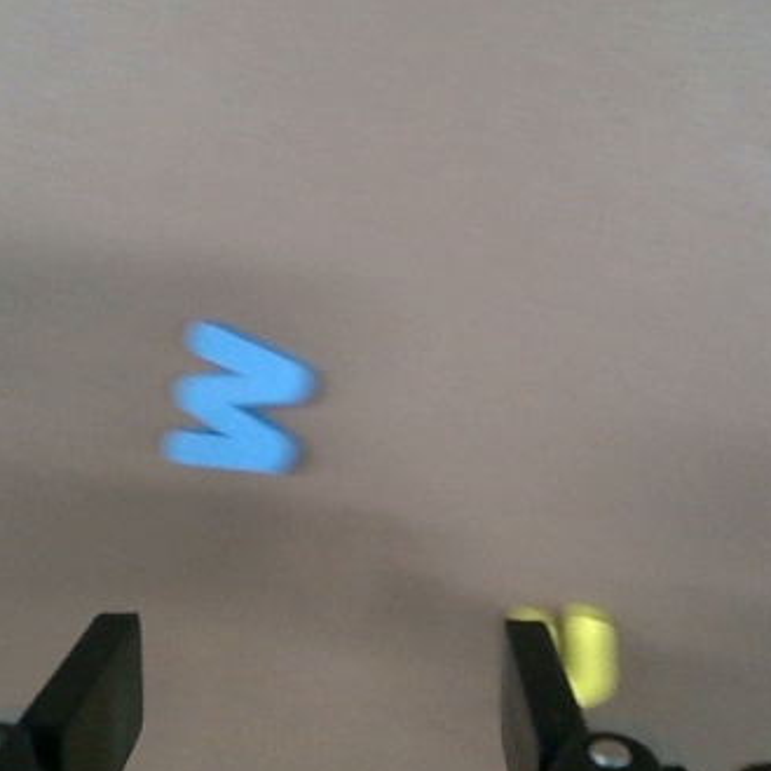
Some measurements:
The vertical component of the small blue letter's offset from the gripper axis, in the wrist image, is 3cm up.
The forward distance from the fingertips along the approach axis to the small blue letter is 7cm.
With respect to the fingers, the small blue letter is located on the left.
